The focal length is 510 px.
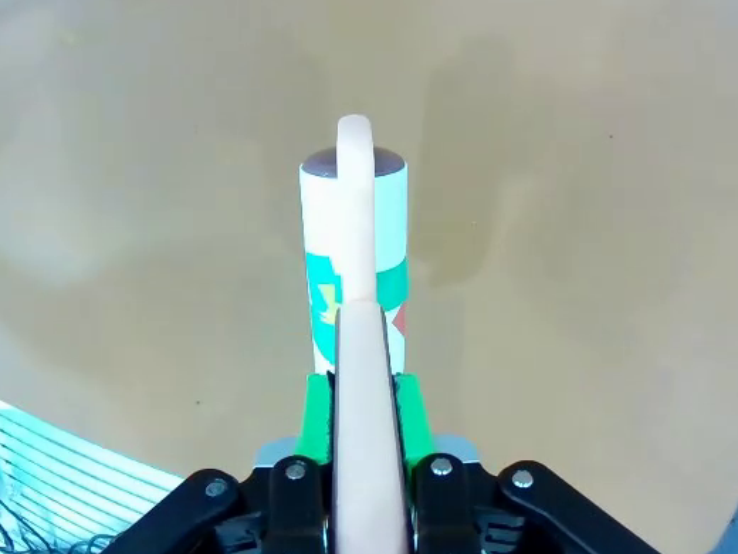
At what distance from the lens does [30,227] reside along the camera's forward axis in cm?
40.3

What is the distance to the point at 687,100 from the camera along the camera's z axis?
273mm

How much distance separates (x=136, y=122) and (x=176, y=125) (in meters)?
0.04

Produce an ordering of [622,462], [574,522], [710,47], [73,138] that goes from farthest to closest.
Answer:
[73,138] → [622,462] → [710,47] → [574,522]

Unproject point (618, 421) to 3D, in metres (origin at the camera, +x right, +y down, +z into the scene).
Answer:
(0.175, 0.101, 0.323)

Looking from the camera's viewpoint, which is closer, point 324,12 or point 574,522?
point 574,522

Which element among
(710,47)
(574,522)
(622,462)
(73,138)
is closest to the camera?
(574,522)

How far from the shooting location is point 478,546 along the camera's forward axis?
0.273 feet

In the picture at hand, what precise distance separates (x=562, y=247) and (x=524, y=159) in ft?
0.20

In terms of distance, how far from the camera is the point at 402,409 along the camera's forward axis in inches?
5.17

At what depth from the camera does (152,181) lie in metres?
0.36

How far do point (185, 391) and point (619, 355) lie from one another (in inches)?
13.05

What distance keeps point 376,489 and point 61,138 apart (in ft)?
1.36

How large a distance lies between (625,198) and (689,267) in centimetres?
6.5

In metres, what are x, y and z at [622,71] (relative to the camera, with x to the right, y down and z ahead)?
(0.159, -0.130, 0.279)

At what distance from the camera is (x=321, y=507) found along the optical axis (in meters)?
0.10

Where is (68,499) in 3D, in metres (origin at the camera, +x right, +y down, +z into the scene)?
(-0.435, 0.317, 0.603)

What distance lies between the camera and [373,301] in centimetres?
17.5

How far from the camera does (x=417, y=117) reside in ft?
1.03

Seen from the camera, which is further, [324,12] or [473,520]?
[324,12]

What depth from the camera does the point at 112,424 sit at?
42.8cm

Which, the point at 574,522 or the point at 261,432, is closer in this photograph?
the point at 574,522

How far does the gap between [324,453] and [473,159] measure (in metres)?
0.24
